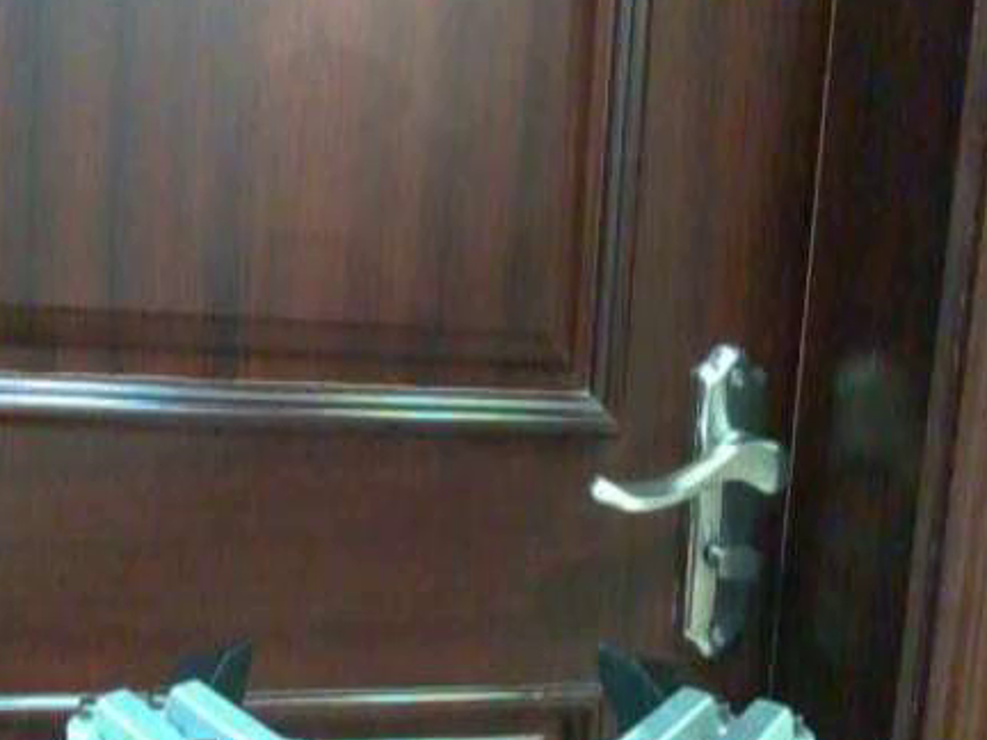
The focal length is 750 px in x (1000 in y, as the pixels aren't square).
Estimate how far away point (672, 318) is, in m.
0.444
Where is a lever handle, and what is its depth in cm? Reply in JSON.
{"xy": [748, 460], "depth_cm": 40.9}
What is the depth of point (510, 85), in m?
0.415
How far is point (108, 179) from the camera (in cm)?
39.3
